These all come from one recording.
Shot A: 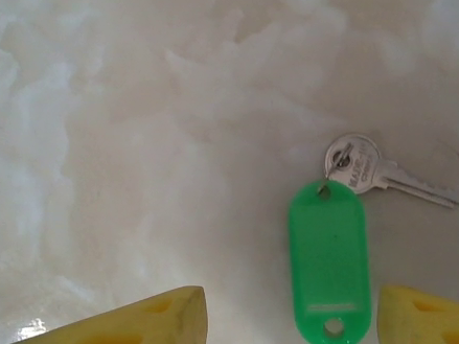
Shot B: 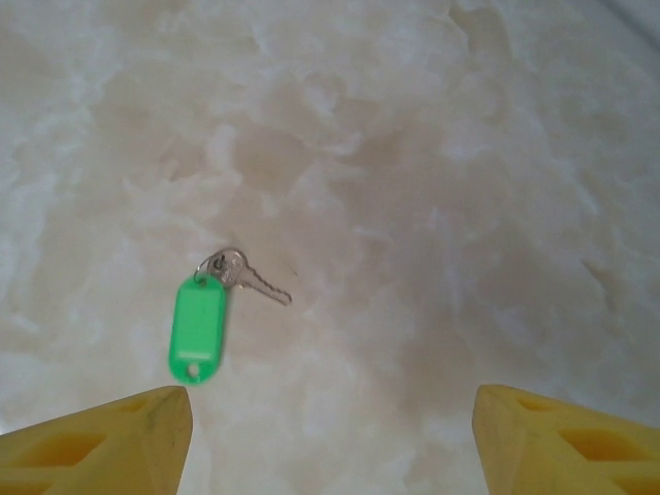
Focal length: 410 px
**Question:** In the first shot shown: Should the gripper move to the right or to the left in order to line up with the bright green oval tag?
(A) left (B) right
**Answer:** B

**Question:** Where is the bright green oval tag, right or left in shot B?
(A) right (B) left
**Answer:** B

